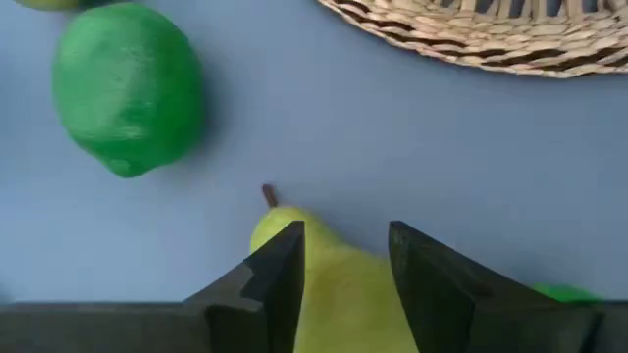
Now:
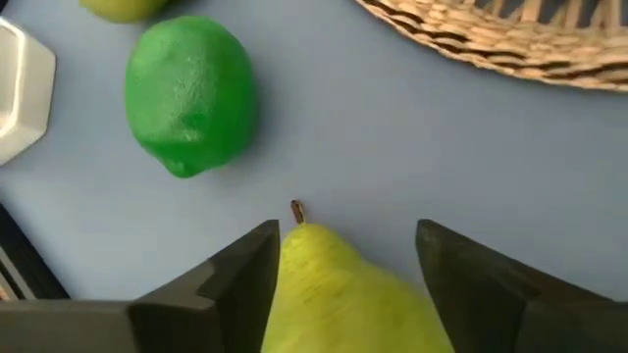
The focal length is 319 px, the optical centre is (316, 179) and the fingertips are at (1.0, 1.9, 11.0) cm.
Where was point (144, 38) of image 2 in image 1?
[74, 26]
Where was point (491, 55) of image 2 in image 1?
[434, 43]
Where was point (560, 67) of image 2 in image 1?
[496, 54]
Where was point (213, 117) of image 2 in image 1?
[157, 111]
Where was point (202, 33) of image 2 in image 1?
[139, 21]
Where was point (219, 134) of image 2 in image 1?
[166, 130]
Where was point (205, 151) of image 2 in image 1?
[151, 148]
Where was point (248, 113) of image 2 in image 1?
[196, 106]
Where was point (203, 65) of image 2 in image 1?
[142, 55]
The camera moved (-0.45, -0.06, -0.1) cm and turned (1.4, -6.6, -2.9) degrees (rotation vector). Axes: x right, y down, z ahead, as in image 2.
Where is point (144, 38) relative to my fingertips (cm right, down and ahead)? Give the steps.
Match in image 1: (74, 26)
Lens distortion: small
Without the rotation = (74, 26) rotated by (-1.4, 6.6, 2.9) degrees = (137, 36)
Parallax in x = 137 − 144 = -7 px, too small to triangulate
Depth ≈ 16.3 cm
Right of the camera = (x − centre x) × depth ÷ focal length = (144 − 316) × 16.3 ÷ 319 = -8.8 cm
Down from the camera = (y − centre y) × depth ÷ focal length = (38 − 179) × 16.3 ÷ 319 = -7.2 cm
Offset = (right, down, depth) − fingertips = (-8.8, -7.2, 16.3) − (1.0, 1.9, 11.0) = (-9.8, -9.1, 5.3) cm
Would the fingertips close on that exact spot? no
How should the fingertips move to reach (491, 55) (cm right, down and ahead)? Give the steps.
Match in image 1: (434, 43)
Lens distortion: small
Without the rotation = (434, 43) rotated by (-1.4, 6.6, 2.9) degrees = (483, 53)
Parallax in x = 483 − 491 = -8 px, too small to triangulate
Depth ≈ 15.7 cm
Right of the camera = (x − centre x) × depth ÷ focal length = (491 − 316) × 15.7 ÷ 319 = 8.6 cm
Down from the camera = (y − centre y) × depth ÷ focal length = (55 − 179) × 15.7 ÷ 319 = -6.1 cm
Offset = (right, down, depth) − fingertips = (8.6, -6.1, 15.7) − (1.0, 1.9, 11.0) = (7.6, -8.0, 4.7) cm
Would the fingertips close on that exact spot? no
